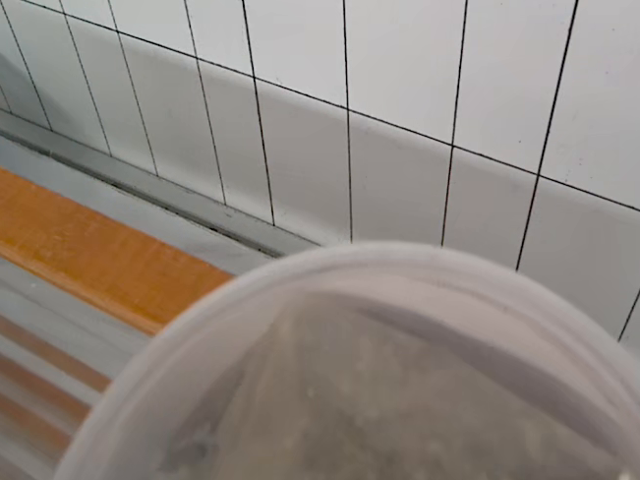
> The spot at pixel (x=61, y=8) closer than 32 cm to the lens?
No.
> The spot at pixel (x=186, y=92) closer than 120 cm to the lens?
Yes.
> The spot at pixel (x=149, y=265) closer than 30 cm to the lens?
Yes.
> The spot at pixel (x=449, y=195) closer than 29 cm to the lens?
No.
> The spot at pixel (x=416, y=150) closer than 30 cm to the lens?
No.
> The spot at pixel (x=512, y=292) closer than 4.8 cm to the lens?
No.
